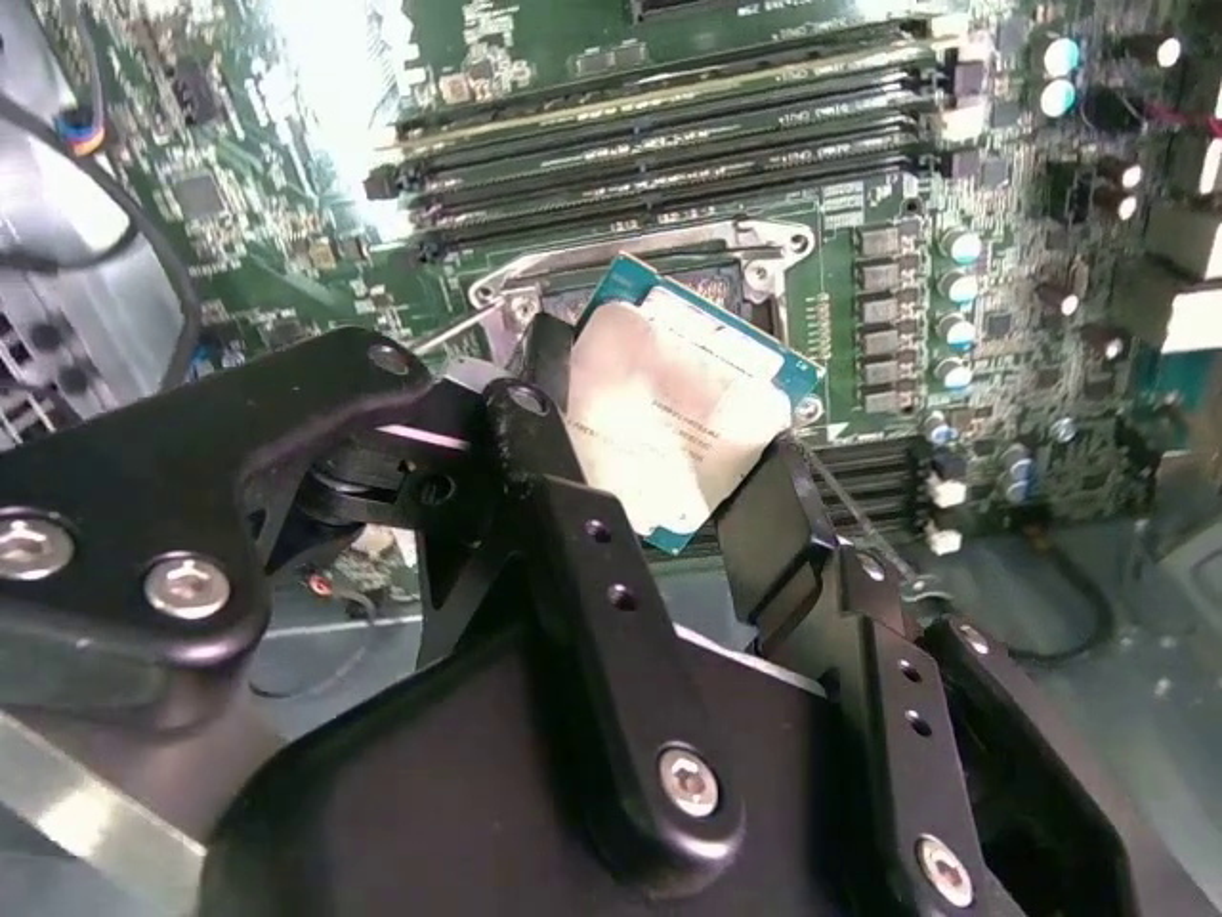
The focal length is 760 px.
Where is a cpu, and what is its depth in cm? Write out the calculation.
Position in the image: (673, 405)
Edge pixels: (570, 357), (753, 465)
Apparent span = √((753 - 570)² + (465 - 357)²) = 212 px
Real span ≈ 4.2 cm
Distance = focal length × real span / apparent span = 760 × 4.2 / 212 = 15.1 cm
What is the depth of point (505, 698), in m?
0.07
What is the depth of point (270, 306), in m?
0.24
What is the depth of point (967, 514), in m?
0.27
